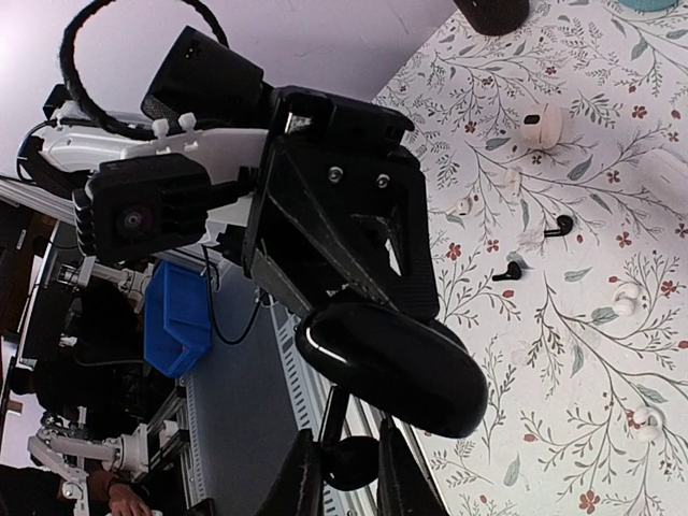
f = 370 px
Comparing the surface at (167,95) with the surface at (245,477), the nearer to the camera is the surface at (167,95).
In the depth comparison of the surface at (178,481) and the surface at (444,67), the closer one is the surface at (444,67).
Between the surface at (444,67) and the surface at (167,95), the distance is 45 cm.
